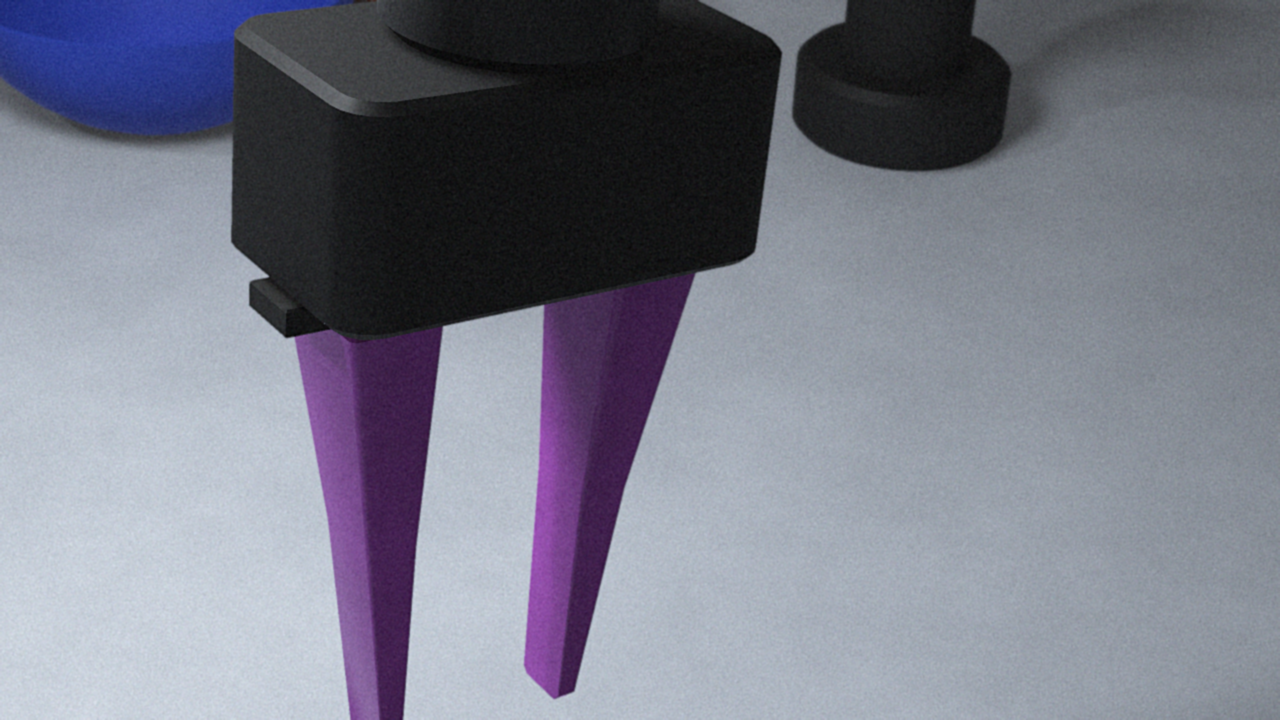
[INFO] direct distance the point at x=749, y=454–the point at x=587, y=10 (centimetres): 36
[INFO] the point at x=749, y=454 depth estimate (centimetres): 73
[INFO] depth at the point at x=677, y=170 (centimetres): 41
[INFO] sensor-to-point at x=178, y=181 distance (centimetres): 88
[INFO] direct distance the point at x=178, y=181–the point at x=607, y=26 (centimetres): 53
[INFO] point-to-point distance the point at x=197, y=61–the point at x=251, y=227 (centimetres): 47
